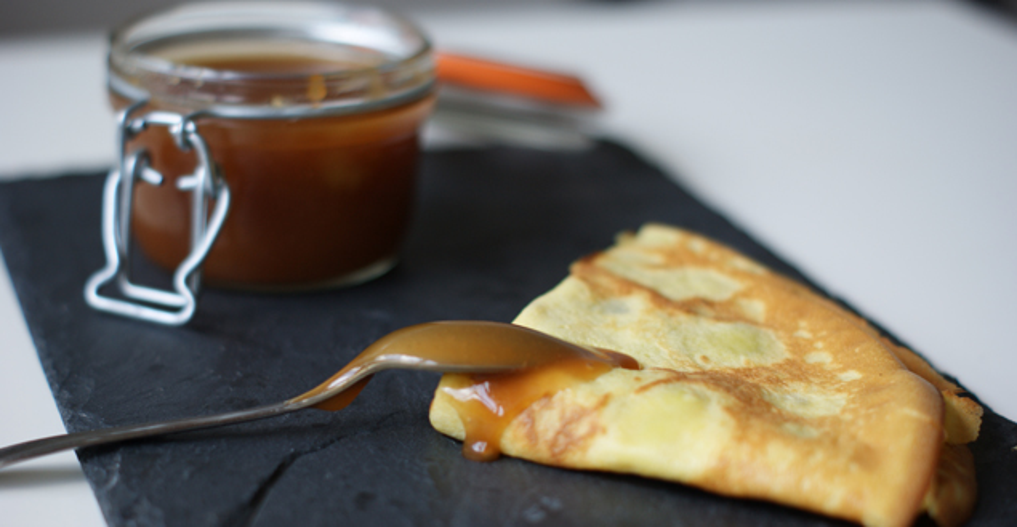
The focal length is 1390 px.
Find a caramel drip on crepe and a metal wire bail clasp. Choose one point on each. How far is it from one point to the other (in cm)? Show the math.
Caramel drip on crepe: pixel (518, 396), depth ≈ 27.3 cm
Metal wire bail clasp: pixel (122, 215), depth ≈ 32.9 cm
Offset across the image ≈ 10.0 cm
Depth offset = 32.9 - 27.3 = 5.6 cm
Distance = √(offset across the image² + depth offset²) = √(10.0² + 5.6²) = 11.5 cm
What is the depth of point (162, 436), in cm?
27.5
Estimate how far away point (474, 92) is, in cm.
45.6
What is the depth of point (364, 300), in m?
0.340
